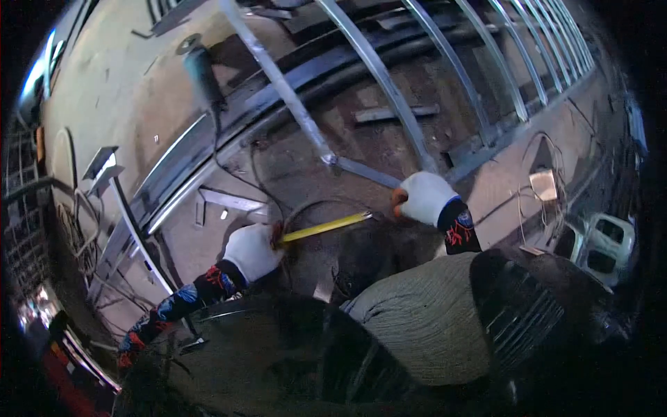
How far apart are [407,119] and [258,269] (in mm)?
417

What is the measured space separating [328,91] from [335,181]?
213mm

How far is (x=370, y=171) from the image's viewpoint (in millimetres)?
490

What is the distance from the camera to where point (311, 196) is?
1.650 ft

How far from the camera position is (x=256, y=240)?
36.5cm

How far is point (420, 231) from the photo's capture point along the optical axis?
547 mm

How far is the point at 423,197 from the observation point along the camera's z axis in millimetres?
335

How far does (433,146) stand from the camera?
1.588 feet

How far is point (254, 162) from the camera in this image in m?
0.476

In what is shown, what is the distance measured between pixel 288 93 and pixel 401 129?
10.87 inches

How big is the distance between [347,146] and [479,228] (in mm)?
503

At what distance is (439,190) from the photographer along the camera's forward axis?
1.025 feet

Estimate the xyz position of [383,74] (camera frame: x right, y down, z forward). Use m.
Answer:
(0.111, -0.271, 0.354)

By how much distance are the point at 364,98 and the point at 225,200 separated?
42.3 cm

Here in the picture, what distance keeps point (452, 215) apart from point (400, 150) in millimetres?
227

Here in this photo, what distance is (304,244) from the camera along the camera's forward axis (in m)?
0.543

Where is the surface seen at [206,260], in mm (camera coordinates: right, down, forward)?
(-364, 152, 552)

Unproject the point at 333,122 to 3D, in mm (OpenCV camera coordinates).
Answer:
(12, -200, 461)
